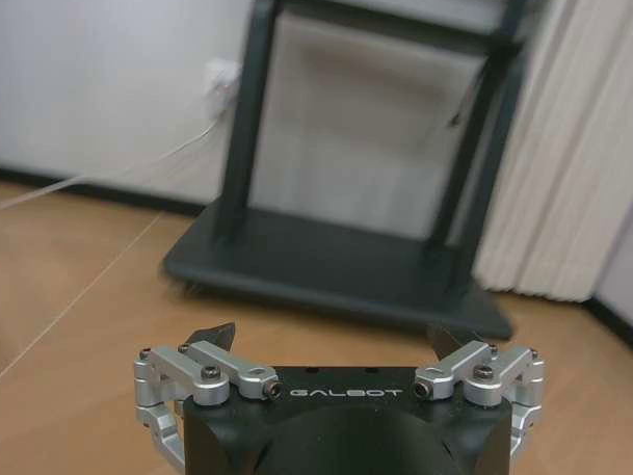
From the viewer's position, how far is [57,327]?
636mm

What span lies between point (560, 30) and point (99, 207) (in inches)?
47.11

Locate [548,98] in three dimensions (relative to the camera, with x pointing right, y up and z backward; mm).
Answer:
(530, 319, -928)

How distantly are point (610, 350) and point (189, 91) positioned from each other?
120.3 cm

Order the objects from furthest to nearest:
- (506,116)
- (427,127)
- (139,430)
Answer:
(427,127) → (506,116) → (139,430)

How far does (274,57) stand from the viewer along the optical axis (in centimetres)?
100.7

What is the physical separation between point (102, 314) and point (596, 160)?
1128mm

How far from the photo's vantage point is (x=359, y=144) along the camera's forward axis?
3.596 ft

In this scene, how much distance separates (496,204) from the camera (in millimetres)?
1012

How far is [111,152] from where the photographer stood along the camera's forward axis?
3.534 ft

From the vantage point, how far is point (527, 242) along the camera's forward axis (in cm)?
106.1

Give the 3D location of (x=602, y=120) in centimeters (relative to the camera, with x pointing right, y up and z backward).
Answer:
(66.6, 27.4, -94.6)

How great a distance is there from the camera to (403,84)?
3.412ft

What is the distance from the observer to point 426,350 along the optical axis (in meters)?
0.795

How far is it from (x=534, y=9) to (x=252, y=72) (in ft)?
2.330

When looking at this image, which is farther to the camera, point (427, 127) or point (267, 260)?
point (427, 127)

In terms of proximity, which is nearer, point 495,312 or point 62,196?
point 495,312

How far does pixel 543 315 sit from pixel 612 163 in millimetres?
409

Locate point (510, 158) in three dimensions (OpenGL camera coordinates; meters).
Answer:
(0.465, 0.189, -0.973)

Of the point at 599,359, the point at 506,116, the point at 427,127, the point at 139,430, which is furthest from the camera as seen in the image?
the point at 427,127

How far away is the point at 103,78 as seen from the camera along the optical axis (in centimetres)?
100.7

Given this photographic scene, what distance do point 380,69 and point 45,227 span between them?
0.891 m

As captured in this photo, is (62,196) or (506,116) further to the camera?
(62,196)
